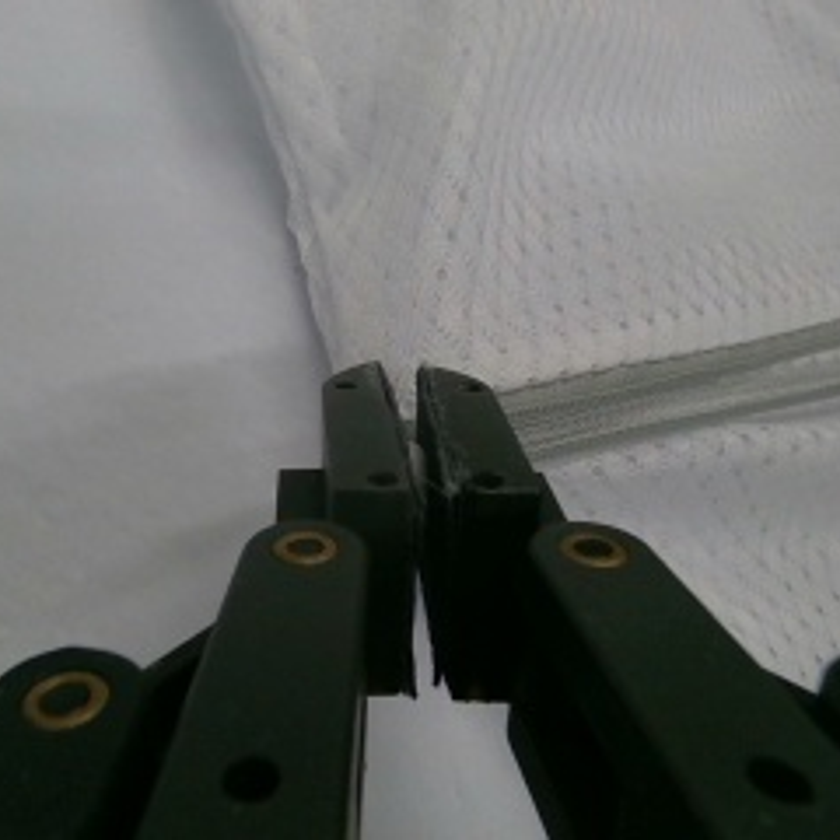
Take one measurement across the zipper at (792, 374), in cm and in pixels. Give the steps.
Actual size ≈ 2.0 cm
Edge pixels: (783, 335), (799, 403)
Size in pixels = √((799 − 783)² + (403 − 335)²) = 70 px
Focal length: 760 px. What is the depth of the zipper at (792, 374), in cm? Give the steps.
Distance = focal length × actual size ÷ size in pixels = 760 × 2.0 ÷ 70 = 21.7 cm
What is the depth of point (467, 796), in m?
0.127
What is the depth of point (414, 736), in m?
0.126
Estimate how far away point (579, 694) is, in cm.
6.3
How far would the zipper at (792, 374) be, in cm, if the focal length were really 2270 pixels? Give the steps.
Distance = focal length × actual size ÷ size in pixels = 2270 × 2.0 ÷ 70 = 64.9 cm
